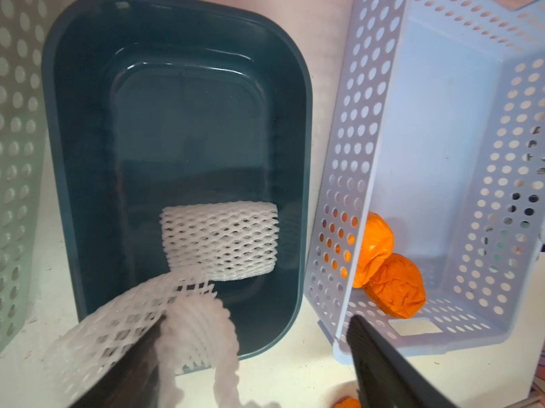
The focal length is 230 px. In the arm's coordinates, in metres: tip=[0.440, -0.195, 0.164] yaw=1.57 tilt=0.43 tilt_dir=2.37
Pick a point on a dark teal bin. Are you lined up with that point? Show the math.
Dark teal bin: at (290, 141)
Spot straight below the gripper: (221, 243)
Gap right in the image: about 0.060 m
Gap up in the image: about 0.080 m
Image right, in the arm's axes = (cos(yaw), sin(yaw)) = (cos(1.57), sin(1.57)) = (0.001, 1.000)
Image up, in the arm's axes = (-sin(yaw), cos(yaw)) = (-1.000, 0.001)
Move = gap right * image right + gap up * image up = 0.060 * (0.001, 1.000) + 0.080 * (-1.000, 0.001) = (-0.080, 0.060) m
Target = tip + move = (0.440, -0.195) + (-0.080, 0.060) = (0.360, -0.135) m
Length of the move = sqrt((-0.080)^2 + 0.060^2) = 0.100 m
Lined up (within 0.02 m)? 0.100 >= 0.02, so no
